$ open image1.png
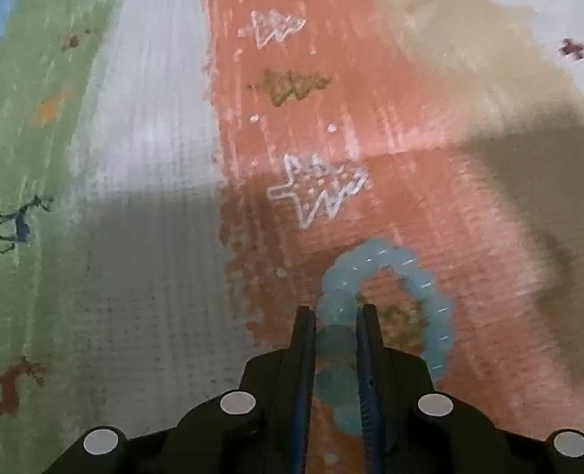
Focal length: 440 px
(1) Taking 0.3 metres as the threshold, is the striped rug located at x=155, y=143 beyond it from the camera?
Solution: no
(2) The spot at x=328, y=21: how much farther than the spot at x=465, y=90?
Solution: 0.039 metres
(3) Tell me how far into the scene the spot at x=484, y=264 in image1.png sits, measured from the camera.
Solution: 0.165 metres
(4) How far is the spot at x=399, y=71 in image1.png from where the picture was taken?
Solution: 0.229 metres
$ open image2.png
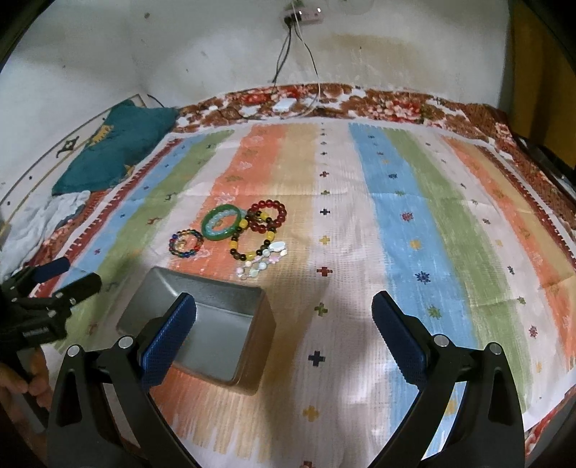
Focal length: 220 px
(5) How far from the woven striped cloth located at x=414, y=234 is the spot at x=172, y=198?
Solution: 0.480 metres
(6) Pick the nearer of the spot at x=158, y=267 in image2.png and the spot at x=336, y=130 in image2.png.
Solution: the spot at x=158, y=267 in image2.png
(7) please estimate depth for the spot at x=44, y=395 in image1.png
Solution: 0.145 metres
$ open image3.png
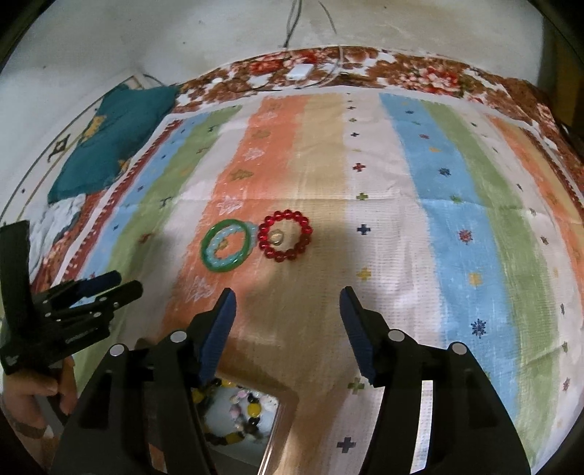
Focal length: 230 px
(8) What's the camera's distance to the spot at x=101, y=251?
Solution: 0.334 metres
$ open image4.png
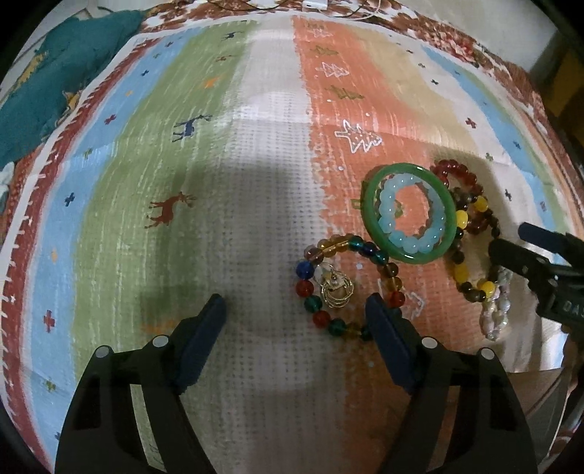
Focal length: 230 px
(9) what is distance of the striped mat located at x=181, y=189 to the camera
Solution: 0.136 metres
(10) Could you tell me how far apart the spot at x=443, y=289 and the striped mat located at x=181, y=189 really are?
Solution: 0.192 metres
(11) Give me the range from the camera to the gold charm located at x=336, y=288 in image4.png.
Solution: 0.123 metres
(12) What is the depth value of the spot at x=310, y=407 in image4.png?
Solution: 0.096 metres
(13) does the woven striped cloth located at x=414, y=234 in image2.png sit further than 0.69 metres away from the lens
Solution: no
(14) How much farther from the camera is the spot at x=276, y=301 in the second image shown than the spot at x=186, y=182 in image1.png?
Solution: 0.060 metres
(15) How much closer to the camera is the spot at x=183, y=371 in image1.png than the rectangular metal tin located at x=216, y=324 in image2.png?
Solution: 0.083 metres
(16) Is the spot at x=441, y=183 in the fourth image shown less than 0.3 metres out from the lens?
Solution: yes
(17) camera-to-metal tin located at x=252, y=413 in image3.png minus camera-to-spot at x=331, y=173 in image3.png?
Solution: -0.168 metres
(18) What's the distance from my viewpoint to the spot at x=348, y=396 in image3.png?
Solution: 0.158 metres
